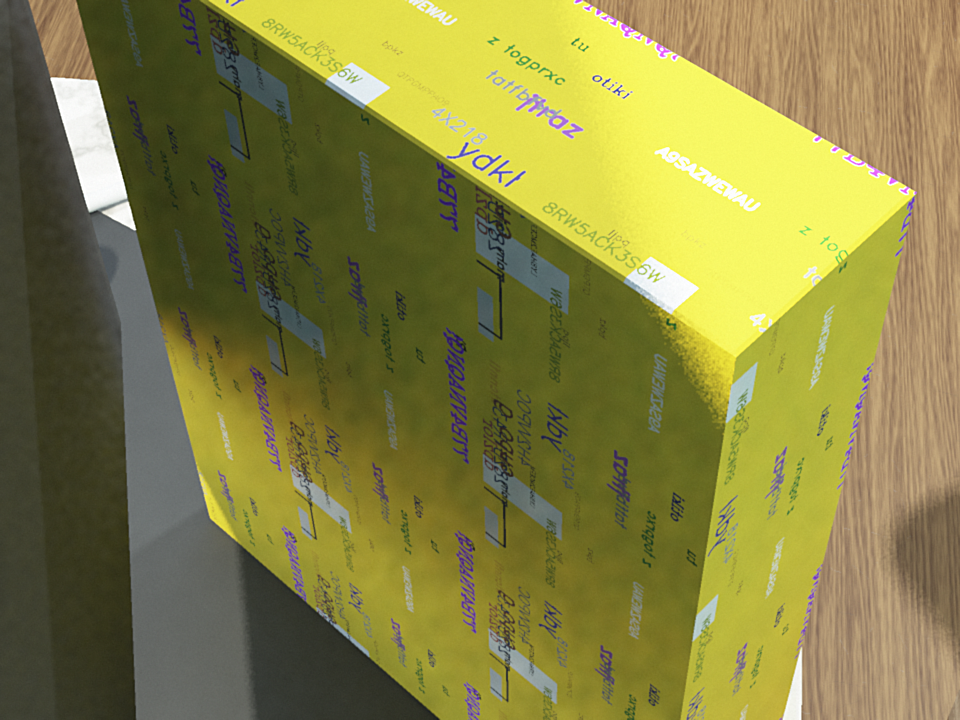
Prompt: whether point column 80, row 374 is farther from the viewer than point column 227, row 422
Write 1 for yes and 0 for no.
Response: 0

Prompt: whether point column 205, row 78 is farther from the viewer than point column 748, row 46
Write 1 for yes and 0 for no.
Response: 0

Prompt: whether point column 580, row 134 is farther from the viewer than point column 331, row 591
Write 1 for yes and 0 for no.
Response: 0

Prompt: How far from the camera would you say point column 340, row 510 is? Give it in millimetres. No need to be exact. Tell me briefly.
Response: 511 mm from the camera.

Prompt: Say how far point column 205, row 78 is from point column 748, row 46. Give it in millimetres. No need to be exact. Answer in a sentence.
Response: They're about 1566 mm apart.

Prompt: how far away is point column 80, row 374 from point column 580, row 134
Give it in millimetres. No need to be exact. Tell me briefly.
Response: Just about 157 mm.

